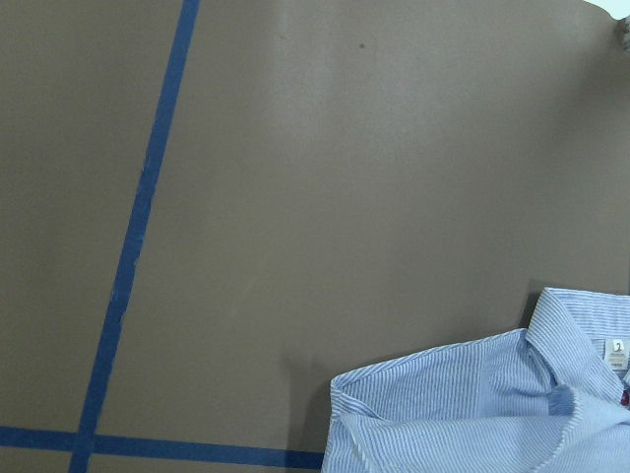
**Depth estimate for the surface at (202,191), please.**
11.0 inches

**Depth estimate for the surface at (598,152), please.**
15.1 inches

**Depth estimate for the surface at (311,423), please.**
11.1 inches

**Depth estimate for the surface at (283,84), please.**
12.0 inches

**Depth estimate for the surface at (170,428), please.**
10.2 inches

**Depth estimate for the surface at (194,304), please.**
10.6 inches

